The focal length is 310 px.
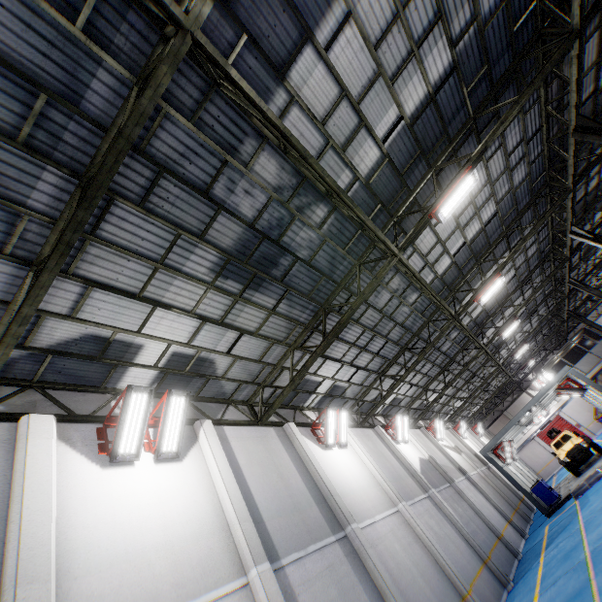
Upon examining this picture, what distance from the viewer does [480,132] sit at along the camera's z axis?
1043cm

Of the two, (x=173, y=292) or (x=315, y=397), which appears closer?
(x=173, y=292)

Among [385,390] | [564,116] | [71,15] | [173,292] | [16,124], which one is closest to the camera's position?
[71,15]

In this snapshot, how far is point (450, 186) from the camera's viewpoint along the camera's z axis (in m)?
9.43

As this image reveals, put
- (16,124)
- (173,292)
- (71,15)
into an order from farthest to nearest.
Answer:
(173,292) → (16,124) → (71,15)

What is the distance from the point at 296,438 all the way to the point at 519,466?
23861 millimetres

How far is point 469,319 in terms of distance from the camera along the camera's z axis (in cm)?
1972

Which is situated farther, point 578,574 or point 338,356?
point 338,356

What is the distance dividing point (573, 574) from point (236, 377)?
11343 millimetres

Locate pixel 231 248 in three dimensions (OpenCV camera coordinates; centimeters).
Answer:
(-176, -134, 786)

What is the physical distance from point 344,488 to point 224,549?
5.73 metres

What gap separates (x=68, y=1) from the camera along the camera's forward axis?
4325mm

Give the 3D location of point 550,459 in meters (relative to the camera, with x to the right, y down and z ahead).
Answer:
(31.49, 20.09, 39.58)

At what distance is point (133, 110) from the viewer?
456 centimetres

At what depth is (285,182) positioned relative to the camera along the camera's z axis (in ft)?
25.1

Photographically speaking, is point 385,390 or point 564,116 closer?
point 564,116

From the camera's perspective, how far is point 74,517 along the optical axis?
17.8 feet

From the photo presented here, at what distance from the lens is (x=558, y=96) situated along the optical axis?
10648mm

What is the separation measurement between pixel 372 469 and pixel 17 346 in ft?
42.7

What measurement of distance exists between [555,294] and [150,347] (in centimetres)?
3160

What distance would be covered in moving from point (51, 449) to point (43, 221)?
425cm

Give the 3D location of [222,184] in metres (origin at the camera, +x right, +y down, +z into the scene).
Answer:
(-1.74, -2.57, 6.87)

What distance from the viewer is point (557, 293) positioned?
2619 centimetres
